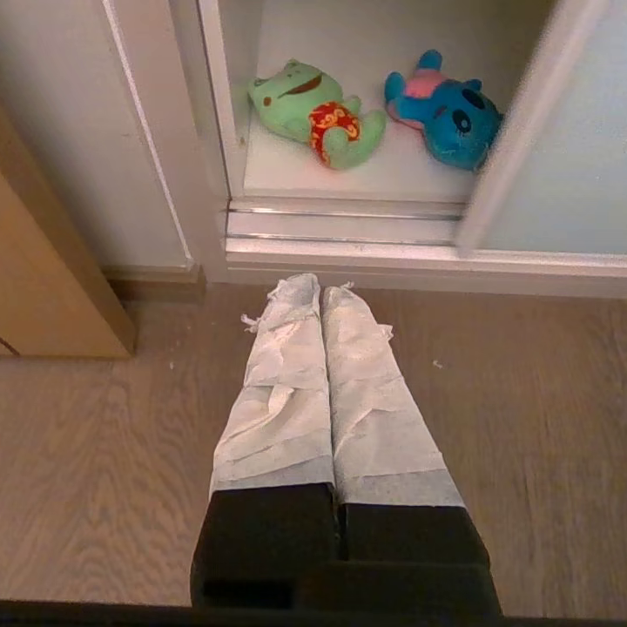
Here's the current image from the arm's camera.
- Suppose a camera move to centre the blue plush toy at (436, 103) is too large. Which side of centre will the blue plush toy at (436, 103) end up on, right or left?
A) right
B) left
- B
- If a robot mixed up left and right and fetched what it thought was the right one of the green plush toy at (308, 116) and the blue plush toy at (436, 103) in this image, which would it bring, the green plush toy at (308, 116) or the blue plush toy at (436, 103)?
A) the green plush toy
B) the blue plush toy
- A
